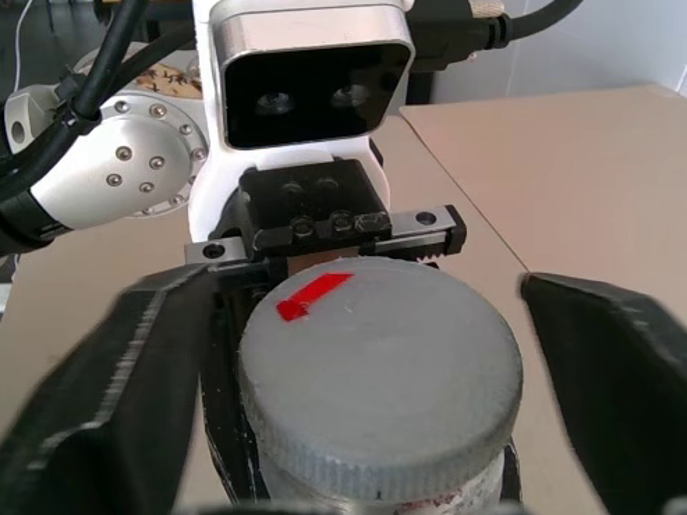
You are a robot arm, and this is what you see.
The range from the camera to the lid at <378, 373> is 9 cm.
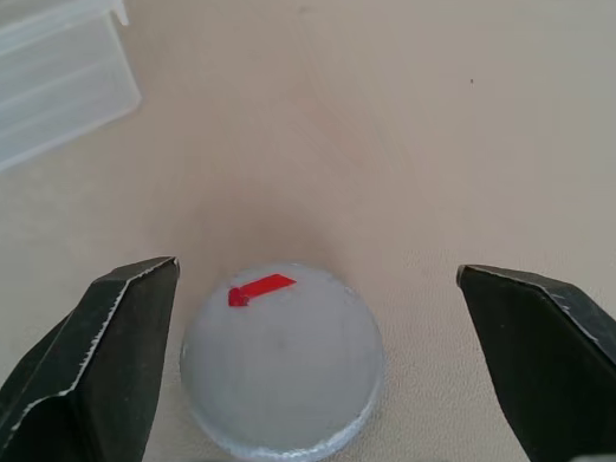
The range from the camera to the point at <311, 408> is 10 cm.
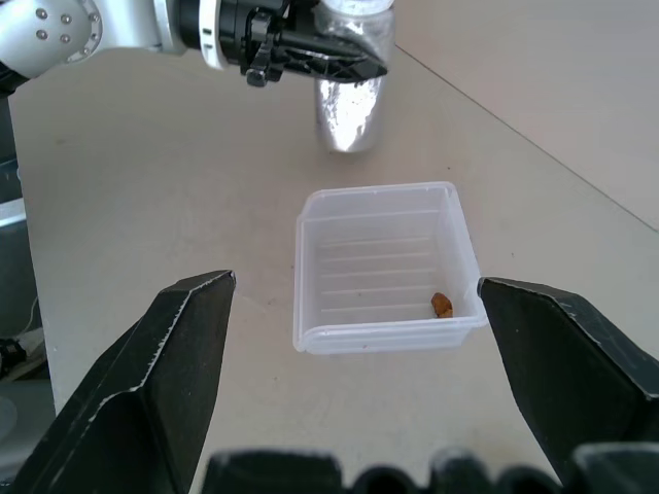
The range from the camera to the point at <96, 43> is 24 cm.
